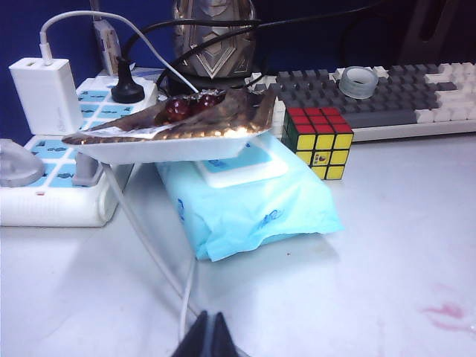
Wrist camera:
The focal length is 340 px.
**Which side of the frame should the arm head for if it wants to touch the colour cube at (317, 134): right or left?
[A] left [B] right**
B

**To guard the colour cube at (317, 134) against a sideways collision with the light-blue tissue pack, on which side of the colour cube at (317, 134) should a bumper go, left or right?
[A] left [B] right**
A

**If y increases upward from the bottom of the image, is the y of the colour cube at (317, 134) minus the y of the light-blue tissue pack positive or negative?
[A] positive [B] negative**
A

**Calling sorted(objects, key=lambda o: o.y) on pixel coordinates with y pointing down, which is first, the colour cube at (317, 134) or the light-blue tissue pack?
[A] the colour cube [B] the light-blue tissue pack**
A

